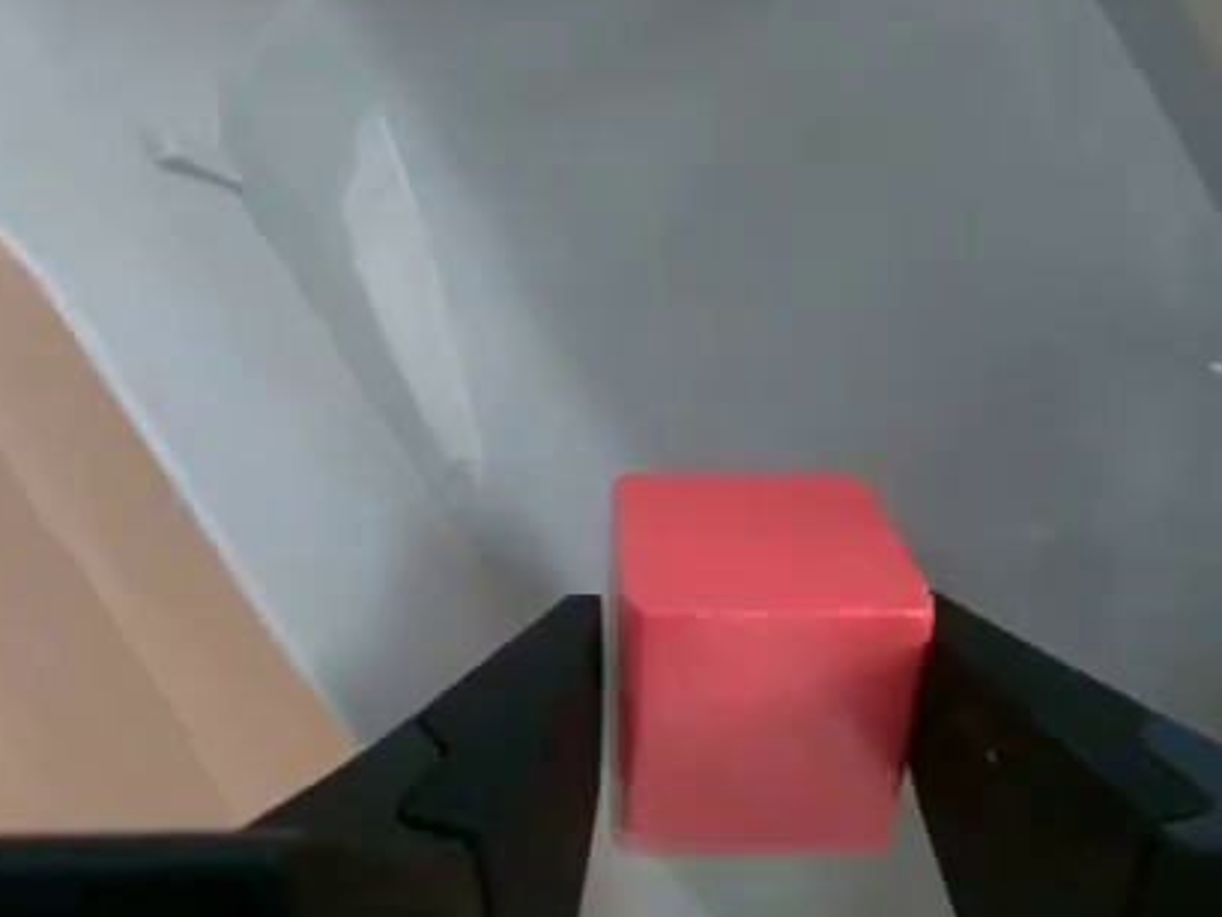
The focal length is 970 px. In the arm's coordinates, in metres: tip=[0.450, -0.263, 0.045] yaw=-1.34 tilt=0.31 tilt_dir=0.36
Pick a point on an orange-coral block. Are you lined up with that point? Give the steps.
Orange-coral block: at (769, 658)
Where the gripper would land: (761, 632)
Offset right in the picture: about 0.000 m
Offset up in the picture: about 0.001 m
Picture right, in the arm's axes = (cos(yaw), sin(yaw)) = (cos(-1.34), sin(-1.34)) = (0.229, -0.973)
Picture up, in the arm's axes = (-sin(yaw), cos(yaw)) = (0.973, 0.229)
Move = offset right * picture right + offset up * picture up = 0.000 * (0.229, -0.973) + 0.001 * (0.973, 0.229) = (0.001, 0.000) m
Target = tip + move = (0.450, -0.263) + (0.001, 0.000) = (0.451, -0.263) m
Length of the move = sqrt(0.001^2 + 0.000^2) = 0.001 m
Lined up (within 0.02 m)? 0.001 < 0.02, so yes
